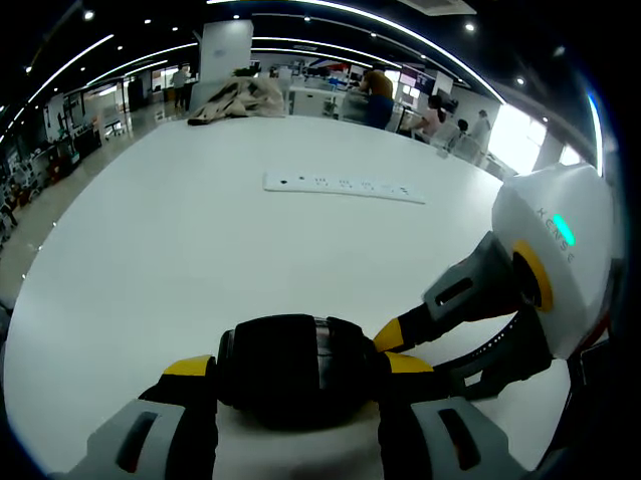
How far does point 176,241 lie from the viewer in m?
0.204

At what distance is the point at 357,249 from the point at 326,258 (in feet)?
0.139

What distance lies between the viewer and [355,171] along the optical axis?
0.409m

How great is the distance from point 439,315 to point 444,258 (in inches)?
7.40

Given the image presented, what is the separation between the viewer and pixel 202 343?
5.34 inches

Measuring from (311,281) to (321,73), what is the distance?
18.638 feet

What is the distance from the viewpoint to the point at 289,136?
52.0 cm

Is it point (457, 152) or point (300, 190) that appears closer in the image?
point (300, 190)

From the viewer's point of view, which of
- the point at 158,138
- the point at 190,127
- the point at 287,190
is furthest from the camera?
the point at 190,127

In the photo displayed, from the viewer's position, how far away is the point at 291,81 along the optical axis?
3.962 metres

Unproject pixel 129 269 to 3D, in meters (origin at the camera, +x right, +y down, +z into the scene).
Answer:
(-0.207, 0.029, 0.161)

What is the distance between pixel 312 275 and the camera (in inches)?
8.15

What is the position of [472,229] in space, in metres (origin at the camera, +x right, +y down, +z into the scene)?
(0.316, -0.027, 0.361)

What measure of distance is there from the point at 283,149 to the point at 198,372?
17.78 inches

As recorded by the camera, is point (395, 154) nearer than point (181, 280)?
No

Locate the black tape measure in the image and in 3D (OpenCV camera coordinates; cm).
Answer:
(300, 345), at (-0.7, 4.1, 7.5)

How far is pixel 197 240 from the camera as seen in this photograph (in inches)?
8.29

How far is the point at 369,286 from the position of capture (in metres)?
0.210
